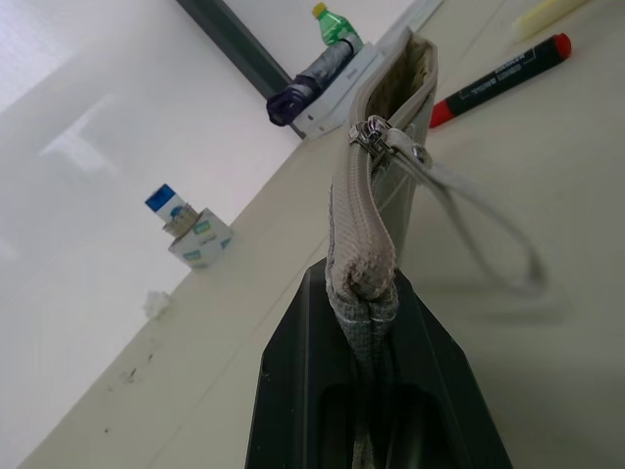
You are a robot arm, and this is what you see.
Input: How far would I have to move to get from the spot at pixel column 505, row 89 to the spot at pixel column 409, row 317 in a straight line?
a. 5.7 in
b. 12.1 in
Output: b. 12.1 in
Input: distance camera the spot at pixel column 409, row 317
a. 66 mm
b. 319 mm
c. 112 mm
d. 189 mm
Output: a. 66 mm
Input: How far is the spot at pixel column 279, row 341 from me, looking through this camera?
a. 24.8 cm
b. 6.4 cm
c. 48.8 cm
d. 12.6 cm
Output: b. 6.4 cm
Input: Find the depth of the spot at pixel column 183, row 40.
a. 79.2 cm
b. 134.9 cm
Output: a. 79.2 cm
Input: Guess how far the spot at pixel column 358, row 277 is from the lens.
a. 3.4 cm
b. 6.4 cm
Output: b. 6.4 cm
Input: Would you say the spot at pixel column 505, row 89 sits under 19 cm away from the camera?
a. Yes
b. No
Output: b. No
